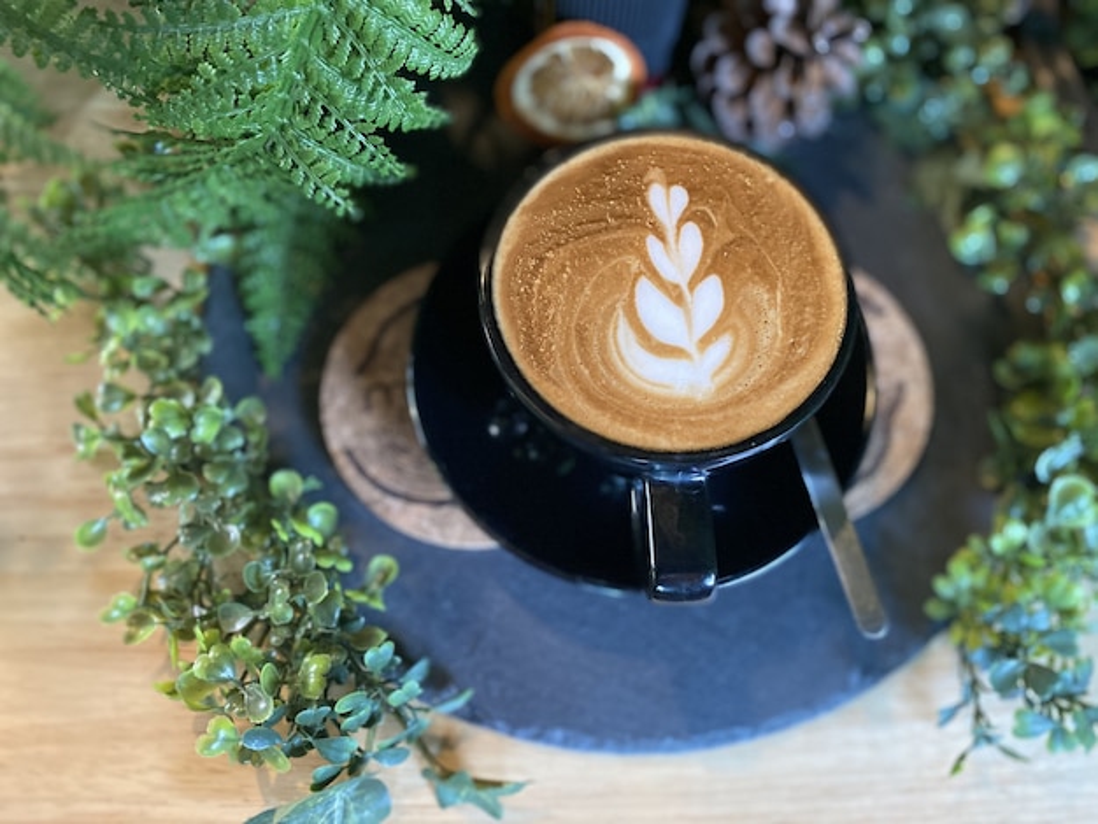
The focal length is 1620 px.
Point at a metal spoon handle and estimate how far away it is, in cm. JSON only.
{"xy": [839, 530], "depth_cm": 47.0}
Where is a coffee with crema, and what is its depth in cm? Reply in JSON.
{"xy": [669, 293], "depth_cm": 45.3}
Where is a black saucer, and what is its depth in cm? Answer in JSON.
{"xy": [577, 484], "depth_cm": 48.4}
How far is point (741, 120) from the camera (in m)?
0.543
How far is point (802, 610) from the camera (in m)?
0.489
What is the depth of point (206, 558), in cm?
45.7
